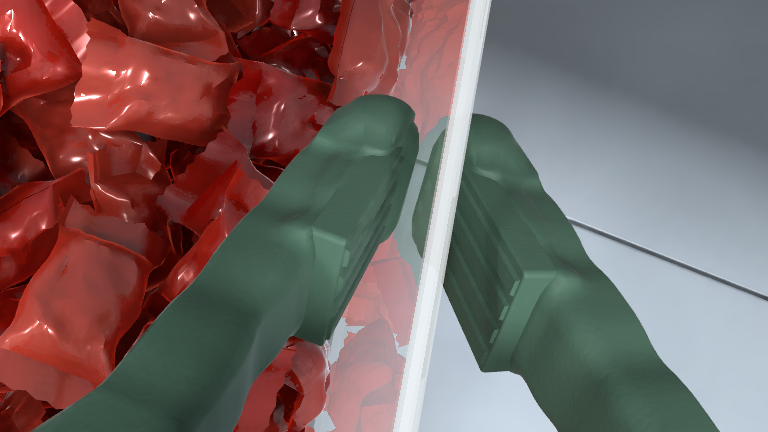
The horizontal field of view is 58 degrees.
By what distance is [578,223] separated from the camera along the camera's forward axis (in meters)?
0.274

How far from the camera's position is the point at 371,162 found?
113 millimetres

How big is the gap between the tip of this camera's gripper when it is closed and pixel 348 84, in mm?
69

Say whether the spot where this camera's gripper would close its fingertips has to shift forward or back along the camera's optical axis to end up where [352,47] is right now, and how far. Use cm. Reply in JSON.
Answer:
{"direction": "forward", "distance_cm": 6.0}

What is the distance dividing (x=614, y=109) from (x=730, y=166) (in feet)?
0.178

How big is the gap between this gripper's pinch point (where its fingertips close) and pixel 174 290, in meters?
0.074

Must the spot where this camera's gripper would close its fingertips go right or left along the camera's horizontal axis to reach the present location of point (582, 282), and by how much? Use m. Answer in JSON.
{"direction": "right", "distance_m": 0.023}

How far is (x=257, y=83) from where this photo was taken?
0.191 metres

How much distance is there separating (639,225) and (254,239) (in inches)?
8.60

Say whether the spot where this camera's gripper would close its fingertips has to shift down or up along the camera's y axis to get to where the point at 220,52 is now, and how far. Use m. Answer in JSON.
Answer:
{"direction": "up", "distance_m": 0.037}

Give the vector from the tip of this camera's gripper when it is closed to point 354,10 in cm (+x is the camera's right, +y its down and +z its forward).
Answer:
(-1.4, -4.9, 6.1)

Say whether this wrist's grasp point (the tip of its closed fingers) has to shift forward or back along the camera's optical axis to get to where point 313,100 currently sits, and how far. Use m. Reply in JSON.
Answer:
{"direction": "forward", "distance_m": 0.060}

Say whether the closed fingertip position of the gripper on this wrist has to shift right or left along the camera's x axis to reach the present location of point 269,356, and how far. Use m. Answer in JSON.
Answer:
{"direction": "left", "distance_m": 0.022}

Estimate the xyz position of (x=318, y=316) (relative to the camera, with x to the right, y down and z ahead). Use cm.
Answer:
(-1.0, 1.5, 10.4)

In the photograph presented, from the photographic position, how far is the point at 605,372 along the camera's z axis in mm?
90

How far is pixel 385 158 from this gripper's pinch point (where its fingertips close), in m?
0.021

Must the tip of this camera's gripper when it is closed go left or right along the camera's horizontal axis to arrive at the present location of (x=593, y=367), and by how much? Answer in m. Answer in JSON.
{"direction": "right", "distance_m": 0.022}

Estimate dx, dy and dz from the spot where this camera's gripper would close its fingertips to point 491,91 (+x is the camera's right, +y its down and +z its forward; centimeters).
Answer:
(3.8, -4.1, 14.8)

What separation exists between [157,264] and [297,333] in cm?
8.9

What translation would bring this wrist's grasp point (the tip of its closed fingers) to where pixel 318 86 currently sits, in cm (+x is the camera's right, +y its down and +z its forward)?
(-2.5, -2.8, 6.4)
